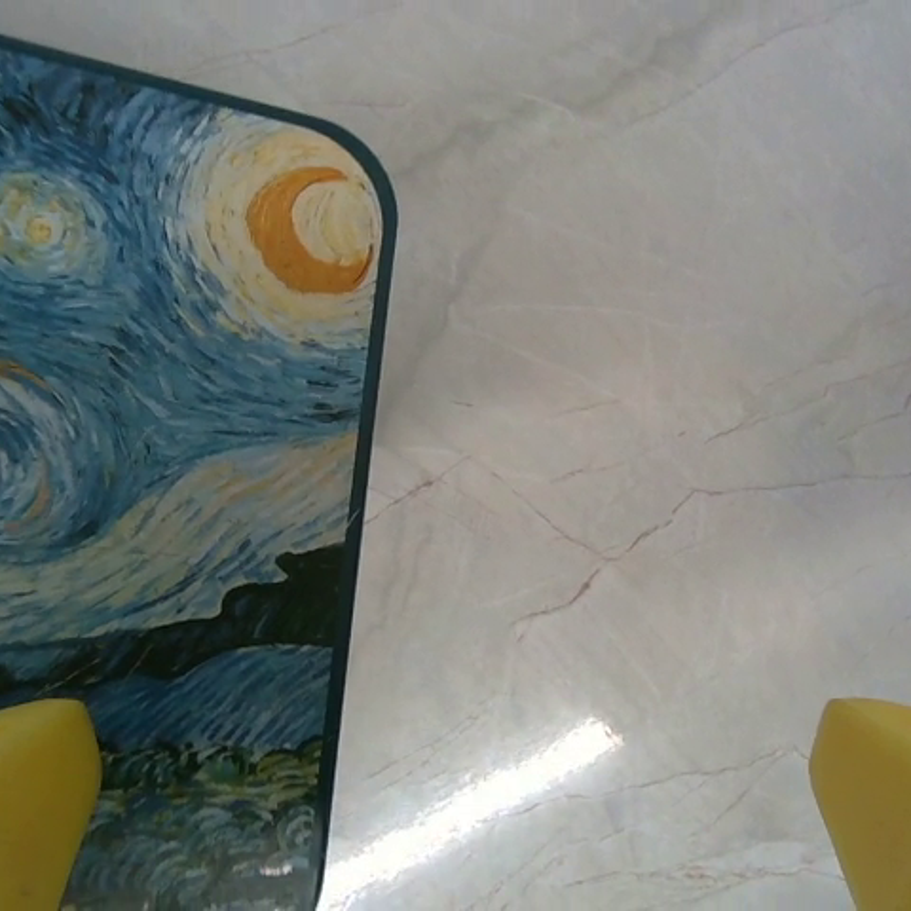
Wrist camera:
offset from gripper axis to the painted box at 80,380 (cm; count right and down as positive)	(-5, -4)
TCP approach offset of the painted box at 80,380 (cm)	3
